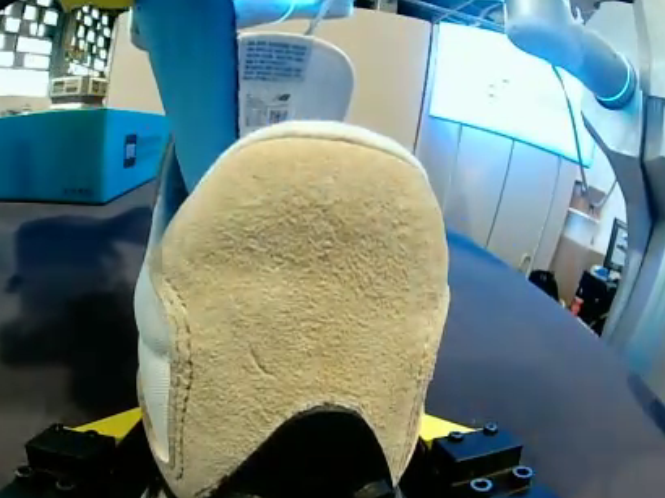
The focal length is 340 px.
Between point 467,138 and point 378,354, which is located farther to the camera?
point 467,138

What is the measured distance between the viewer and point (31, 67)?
10.070 feet

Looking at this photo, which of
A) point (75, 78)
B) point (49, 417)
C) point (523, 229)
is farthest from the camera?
point (75, 78)

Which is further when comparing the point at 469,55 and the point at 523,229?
the point at 523,229

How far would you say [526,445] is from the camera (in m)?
0.15

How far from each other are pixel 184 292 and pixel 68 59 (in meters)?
5.87

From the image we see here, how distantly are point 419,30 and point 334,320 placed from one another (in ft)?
8.12

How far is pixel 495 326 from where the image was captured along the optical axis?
0.959 ft

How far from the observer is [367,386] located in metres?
0.06

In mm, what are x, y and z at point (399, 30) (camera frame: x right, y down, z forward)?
(508, -1465, 1940)

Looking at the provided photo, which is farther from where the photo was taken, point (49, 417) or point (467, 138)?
point (467, 138)

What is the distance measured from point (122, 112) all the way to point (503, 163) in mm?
2573

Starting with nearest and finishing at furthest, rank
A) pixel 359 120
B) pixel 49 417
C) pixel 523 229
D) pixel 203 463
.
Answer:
pixel 203 463
pixel 49 417
pixel 359 120
pixel 523 229

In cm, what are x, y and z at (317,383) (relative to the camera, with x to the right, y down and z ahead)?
(-0.2, 2.5, 6.1)

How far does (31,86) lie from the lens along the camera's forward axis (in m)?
3.17

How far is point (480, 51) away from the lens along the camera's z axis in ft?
5.58

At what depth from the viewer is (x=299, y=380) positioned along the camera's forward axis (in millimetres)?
60

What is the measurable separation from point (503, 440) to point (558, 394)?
19.0 centimetres

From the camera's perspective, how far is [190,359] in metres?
0.06

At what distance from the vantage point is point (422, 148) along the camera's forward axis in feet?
7.29

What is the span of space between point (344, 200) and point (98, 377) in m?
0.15

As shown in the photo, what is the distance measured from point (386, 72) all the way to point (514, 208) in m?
1.42

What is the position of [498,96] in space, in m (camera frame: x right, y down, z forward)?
(1.009, -0.904, 1.720)
